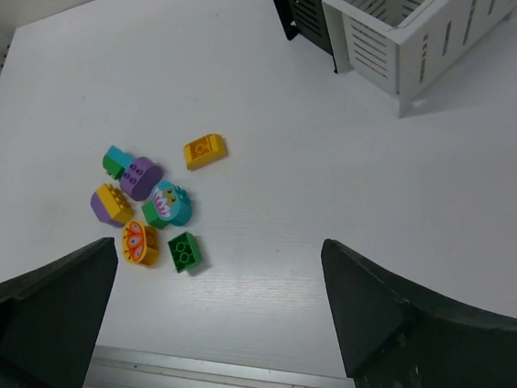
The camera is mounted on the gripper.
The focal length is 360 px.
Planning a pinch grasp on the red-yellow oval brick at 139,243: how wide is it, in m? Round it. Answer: Somewhere near 0.05 meters.
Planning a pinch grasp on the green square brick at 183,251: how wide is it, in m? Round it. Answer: Somewhere near 0.04 meters.
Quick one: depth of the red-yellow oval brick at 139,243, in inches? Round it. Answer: Roughly 19 inches from the viewpoint.
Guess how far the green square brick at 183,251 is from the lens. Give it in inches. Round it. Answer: Around 19 inches.
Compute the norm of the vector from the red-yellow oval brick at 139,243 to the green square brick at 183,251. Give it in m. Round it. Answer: That's roughly 0.06 meters.
